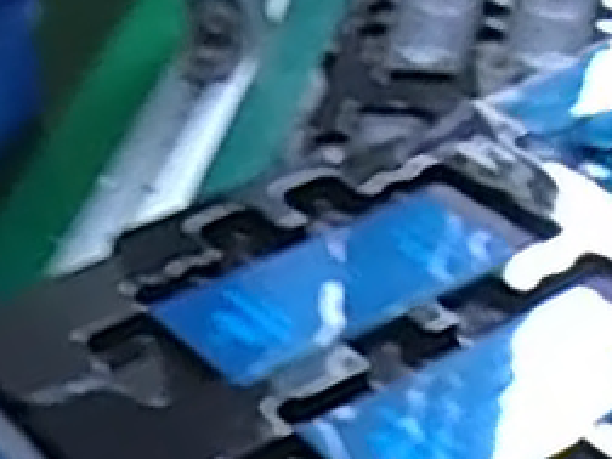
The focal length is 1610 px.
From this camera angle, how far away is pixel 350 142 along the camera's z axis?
0.768 metres

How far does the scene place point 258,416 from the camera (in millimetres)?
370

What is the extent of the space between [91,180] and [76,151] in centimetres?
3.0

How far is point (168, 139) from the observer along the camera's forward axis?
799 mm

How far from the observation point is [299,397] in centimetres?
37.5

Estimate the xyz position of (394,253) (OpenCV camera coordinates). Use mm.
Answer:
(23, 6, 428)

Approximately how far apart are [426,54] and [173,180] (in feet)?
0.541

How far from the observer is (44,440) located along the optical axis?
36.5 centimetres

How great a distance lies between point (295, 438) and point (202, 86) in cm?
49.8

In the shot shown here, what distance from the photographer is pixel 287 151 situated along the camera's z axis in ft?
2.532

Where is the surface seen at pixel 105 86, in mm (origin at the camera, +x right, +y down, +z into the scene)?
(-107, -76, 853)

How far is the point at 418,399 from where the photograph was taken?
376mm

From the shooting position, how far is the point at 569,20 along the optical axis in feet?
2.855

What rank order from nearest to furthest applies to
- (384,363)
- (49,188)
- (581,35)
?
(384,363) → (49,188) → (581,35)

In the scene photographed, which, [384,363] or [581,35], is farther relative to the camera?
[581,35]

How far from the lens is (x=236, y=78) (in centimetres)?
84.8

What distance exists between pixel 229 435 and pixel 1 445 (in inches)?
2.06

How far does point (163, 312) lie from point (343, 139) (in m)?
0.373

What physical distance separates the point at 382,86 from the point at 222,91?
8.4 cm

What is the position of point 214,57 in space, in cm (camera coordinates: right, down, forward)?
(-4.9, -9.2, 85.8)

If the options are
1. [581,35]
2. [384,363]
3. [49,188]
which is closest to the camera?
[384,363]

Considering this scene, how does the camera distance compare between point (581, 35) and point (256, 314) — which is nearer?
point (256, 314)
